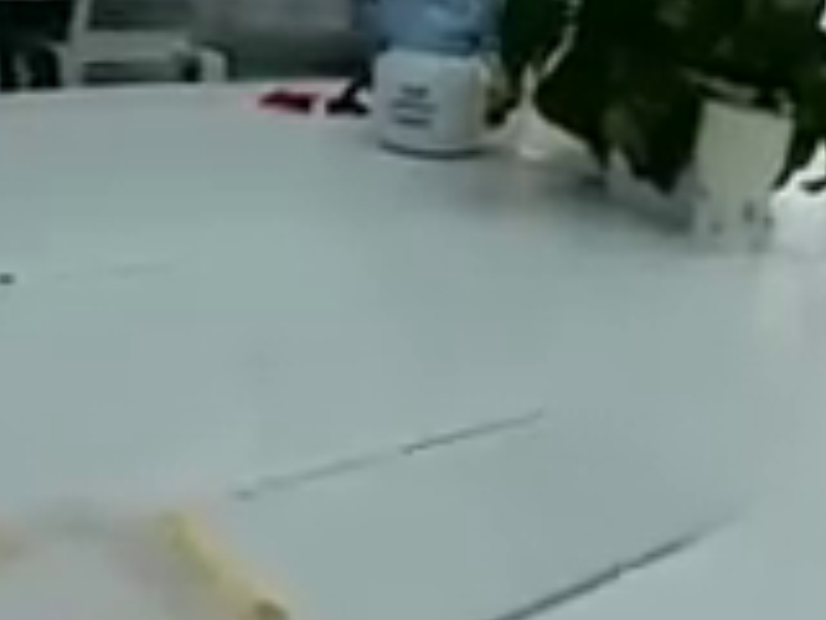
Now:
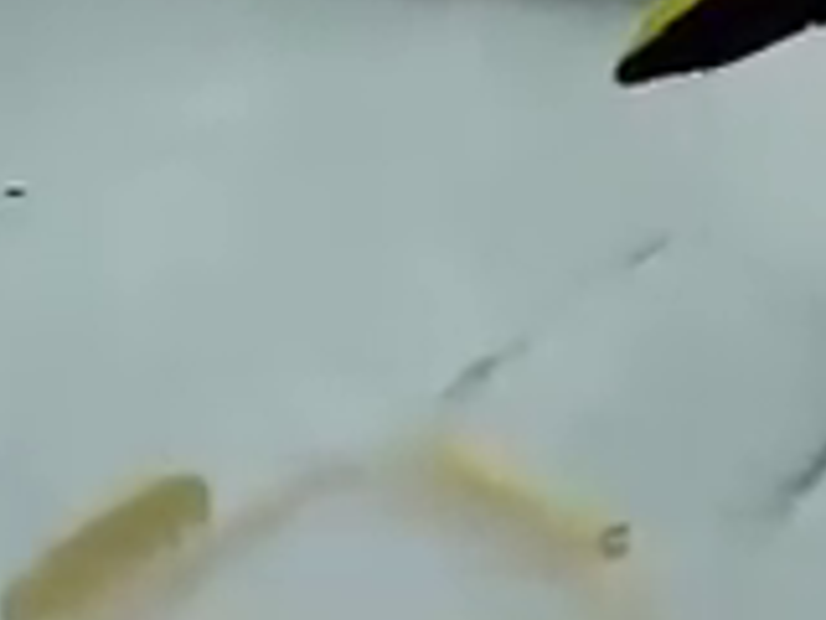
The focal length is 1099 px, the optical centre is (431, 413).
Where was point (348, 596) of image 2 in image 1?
[59, 606]
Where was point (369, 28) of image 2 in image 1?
[381, 213]
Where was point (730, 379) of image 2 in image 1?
[475, 539]
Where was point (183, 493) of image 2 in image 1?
out of view
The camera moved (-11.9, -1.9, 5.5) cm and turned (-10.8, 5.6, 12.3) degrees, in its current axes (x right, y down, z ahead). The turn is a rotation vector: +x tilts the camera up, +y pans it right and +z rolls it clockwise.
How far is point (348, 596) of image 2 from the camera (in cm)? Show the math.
Same point in image 1: (59, 606)
Lens distortion: too large to triangulate
Estimated depth ≈ 26.6 cm
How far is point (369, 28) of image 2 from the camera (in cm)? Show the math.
Same point in image 1: (381, 213)
Lens distortion: too large to triangulate
Estimated depth ≈ 69.7 cm
